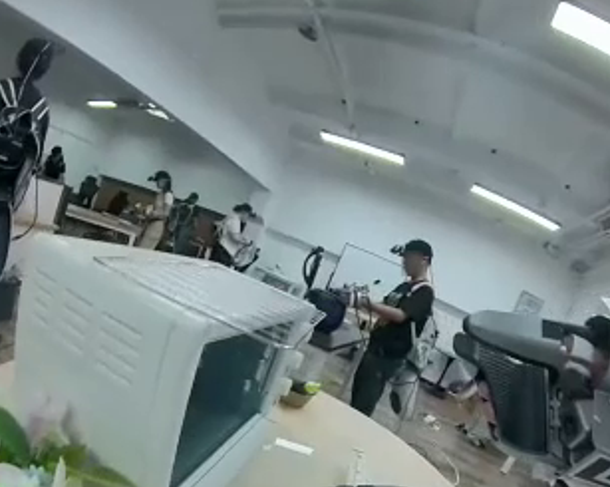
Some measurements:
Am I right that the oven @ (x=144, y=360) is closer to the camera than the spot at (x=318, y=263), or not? Yep.
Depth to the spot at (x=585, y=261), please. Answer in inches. The depth is 144.4in.
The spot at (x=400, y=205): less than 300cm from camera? Nope.
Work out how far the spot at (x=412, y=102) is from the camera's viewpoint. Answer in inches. Roughly 143.1in from the viewpoint.
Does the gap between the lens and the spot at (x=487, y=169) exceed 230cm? Yep.
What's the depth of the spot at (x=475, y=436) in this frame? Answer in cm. Close to 250.4cm.
